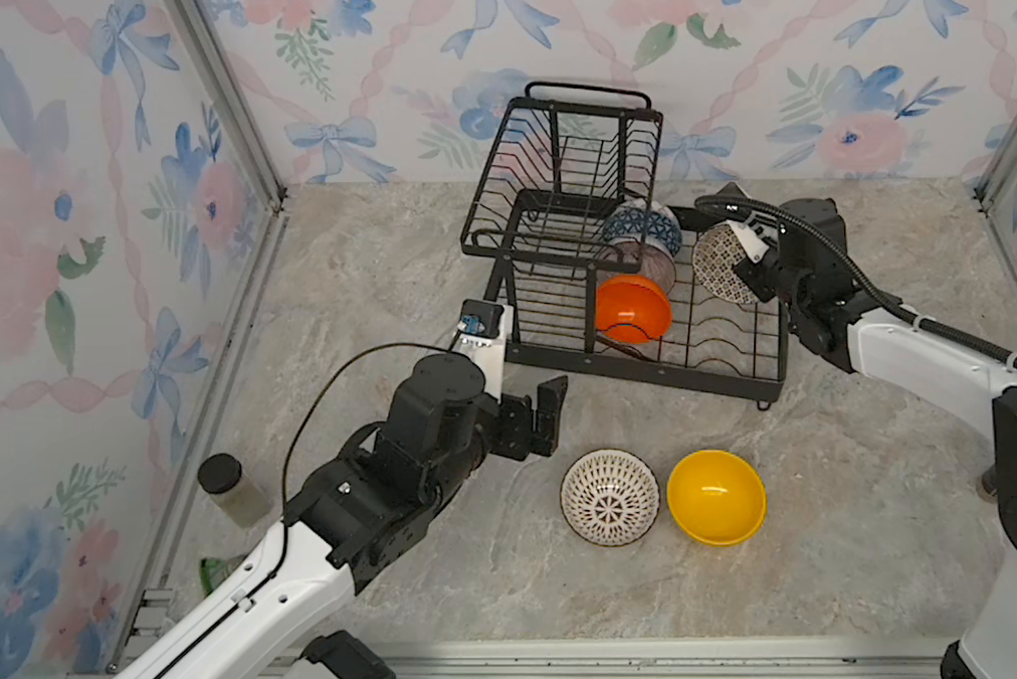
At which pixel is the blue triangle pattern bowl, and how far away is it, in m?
(646, 219), 1.112 m
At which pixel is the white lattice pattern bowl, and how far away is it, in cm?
(609, 492), 89.6 cm
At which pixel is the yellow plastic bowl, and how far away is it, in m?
(717, 498), 0.869 m
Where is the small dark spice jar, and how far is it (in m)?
(219, 473), 0.823 m
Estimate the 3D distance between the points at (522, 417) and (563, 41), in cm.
60.1
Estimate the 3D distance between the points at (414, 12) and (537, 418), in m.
0.621
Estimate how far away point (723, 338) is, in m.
1.045
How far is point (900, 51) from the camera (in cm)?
107.3
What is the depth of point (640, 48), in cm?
106.9
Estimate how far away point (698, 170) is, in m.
1.251
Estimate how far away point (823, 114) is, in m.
1.163
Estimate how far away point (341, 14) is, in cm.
102.1
